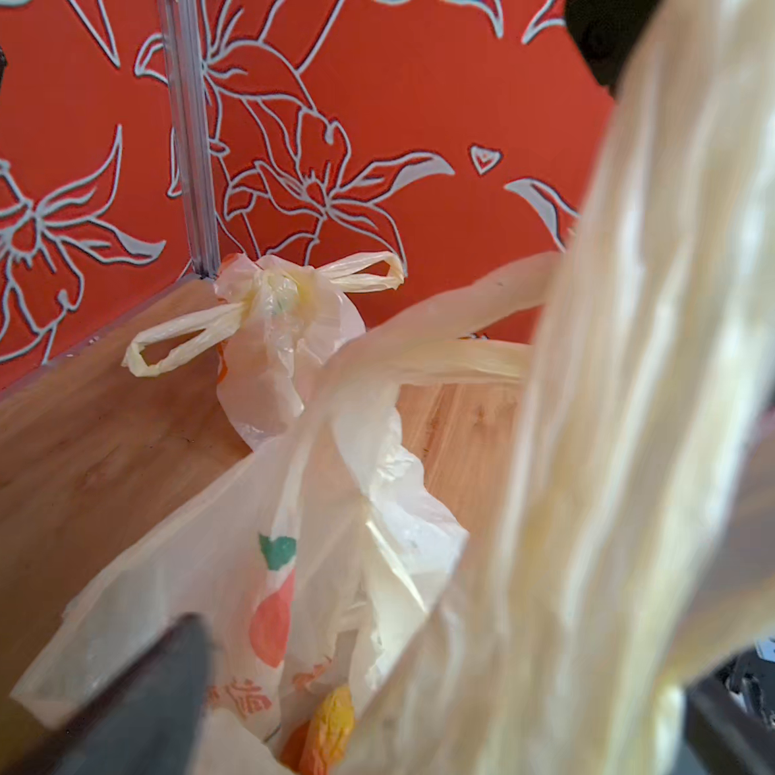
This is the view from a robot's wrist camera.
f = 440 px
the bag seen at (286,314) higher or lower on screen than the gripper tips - Higher.
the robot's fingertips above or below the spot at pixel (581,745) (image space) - Above.
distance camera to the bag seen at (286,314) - 41.6 cm.
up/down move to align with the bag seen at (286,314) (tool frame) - Down: 4.6 cm.
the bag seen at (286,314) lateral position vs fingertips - Left: 11.6 cm.
